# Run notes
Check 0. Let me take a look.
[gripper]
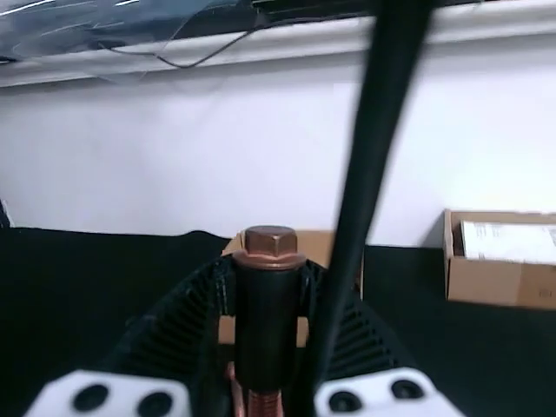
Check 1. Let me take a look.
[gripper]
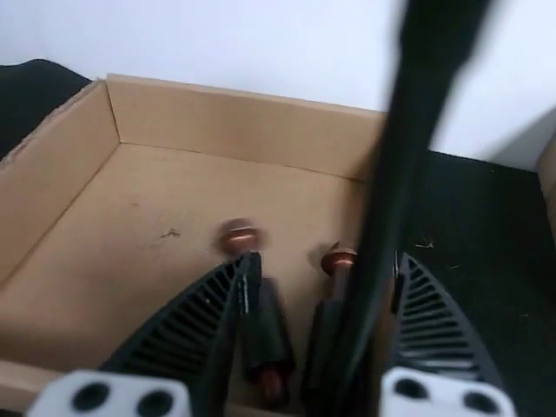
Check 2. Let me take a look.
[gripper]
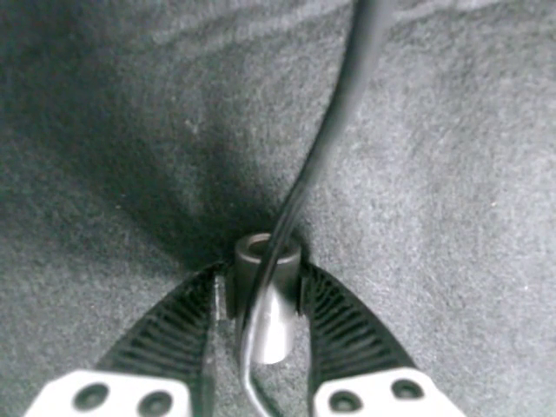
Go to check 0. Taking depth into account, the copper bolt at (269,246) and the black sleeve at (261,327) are 0.024 m apart.
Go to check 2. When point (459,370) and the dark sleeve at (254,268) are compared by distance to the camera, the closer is the dark sleeve at (254,268).
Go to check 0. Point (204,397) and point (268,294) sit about 0.034 m from each other.
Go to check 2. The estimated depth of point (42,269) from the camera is 0.114 m.
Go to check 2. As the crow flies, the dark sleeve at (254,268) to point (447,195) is 0.055 m.
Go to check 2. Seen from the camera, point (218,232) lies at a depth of 0.110 m.
